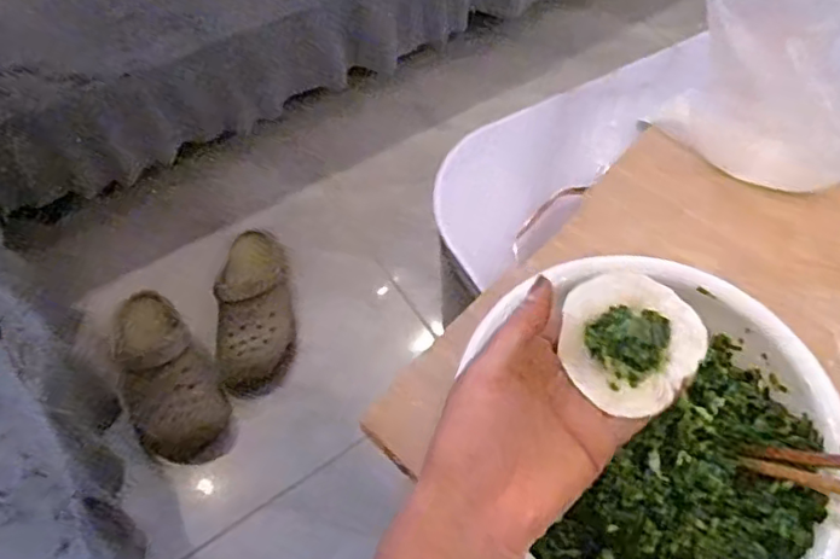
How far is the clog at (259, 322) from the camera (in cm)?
104.0
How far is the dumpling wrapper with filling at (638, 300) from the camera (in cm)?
35.7
